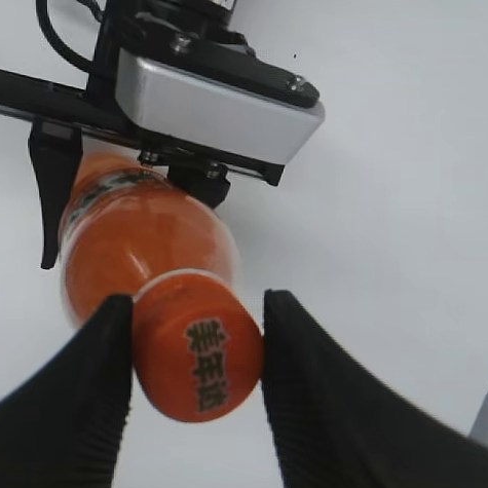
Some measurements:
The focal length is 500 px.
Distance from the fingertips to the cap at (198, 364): 1.0 centimeters.
